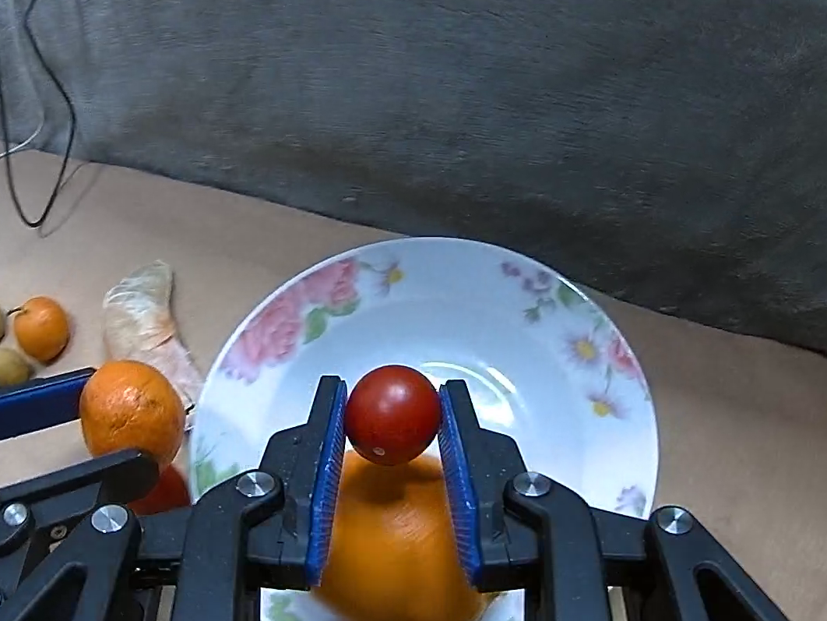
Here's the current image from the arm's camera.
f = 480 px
[request] How wide is the red cherry tomato, so I know how far to open the claw? Report lengths in cm. Just the number.
[reply] 2.2
[request] Calculate the distance from the red cherry tomato at pixel (392, 415) to the large orange at pixel (399, 550). Report lengths in cm. Just the number.
[reply] 4.1
[request] Give me the range from the camera to the red cherry tomato. Report lengths in cm. Just the number.
[reply] 10.6
[request] Could you estimate how far the plate is from the camera? Report lengths in cm. Just the number.
[reply] 19.3
